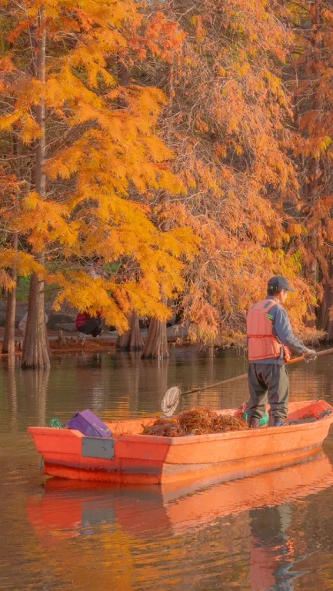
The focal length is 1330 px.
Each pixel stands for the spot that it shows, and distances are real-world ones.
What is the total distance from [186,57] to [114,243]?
6301mm

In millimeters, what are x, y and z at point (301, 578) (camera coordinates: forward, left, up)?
(9950, -1006, -2098)

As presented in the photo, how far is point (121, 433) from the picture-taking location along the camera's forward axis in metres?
15.3

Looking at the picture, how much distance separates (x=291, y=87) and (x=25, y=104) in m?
11.1

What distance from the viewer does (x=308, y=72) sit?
129ft

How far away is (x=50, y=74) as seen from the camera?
31212 mm

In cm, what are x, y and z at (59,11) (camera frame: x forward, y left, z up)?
(3082, 249, 661)

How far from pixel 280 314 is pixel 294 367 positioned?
58.2ft

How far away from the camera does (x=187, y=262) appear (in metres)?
33.0

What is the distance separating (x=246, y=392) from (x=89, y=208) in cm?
720

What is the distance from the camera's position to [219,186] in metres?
33.4

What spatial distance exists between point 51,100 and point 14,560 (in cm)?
2037

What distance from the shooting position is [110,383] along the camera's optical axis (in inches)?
1101

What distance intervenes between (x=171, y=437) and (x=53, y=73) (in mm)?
18643

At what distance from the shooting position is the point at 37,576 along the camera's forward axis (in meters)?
10.1

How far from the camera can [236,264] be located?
32871 millimetres

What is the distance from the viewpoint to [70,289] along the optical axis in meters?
30.5

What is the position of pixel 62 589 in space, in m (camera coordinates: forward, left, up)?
(9.71, 0.75, -2.11)
